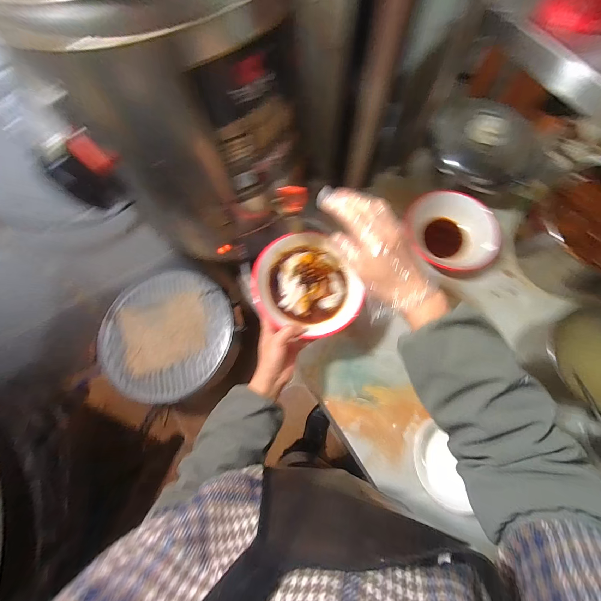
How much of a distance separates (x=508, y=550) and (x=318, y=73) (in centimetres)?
63.1

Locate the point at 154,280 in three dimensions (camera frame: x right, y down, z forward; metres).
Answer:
(-0.552, -0.078, 1.085)

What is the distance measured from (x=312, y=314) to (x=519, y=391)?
1.045 ft

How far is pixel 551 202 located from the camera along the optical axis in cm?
59.0

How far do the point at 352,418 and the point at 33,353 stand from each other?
1.108 metres

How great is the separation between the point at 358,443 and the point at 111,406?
1.432 m

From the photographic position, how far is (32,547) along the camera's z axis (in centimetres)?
69.4

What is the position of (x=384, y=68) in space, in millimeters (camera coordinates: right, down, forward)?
(140, -386, 455)

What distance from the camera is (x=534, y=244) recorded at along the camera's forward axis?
63.4 cm

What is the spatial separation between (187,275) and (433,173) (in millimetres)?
877

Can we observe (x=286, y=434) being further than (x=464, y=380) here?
Yes

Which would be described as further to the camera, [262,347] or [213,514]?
[262,347]

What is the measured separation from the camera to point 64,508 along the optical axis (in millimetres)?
744

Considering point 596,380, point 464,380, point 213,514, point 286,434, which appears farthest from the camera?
point 286,434

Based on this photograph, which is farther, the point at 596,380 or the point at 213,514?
the point at 596,380

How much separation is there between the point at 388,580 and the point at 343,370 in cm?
40.4

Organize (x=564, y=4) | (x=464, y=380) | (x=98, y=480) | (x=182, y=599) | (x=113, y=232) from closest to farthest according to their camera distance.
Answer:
(x=182, y=599) → (x=464, y=380) → (x=564, y=4) → (x=98, y=480) → (x=113, y=232)

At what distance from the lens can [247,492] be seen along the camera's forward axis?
0.292 meters

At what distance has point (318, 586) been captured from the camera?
0.704ft

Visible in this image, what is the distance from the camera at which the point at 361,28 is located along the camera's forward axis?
0.393 meters

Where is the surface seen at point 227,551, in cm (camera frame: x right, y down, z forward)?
(-5.8, 20.1, 23.6)

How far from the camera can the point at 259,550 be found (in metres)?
0.228

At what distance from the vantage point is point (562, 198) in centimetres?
61.0
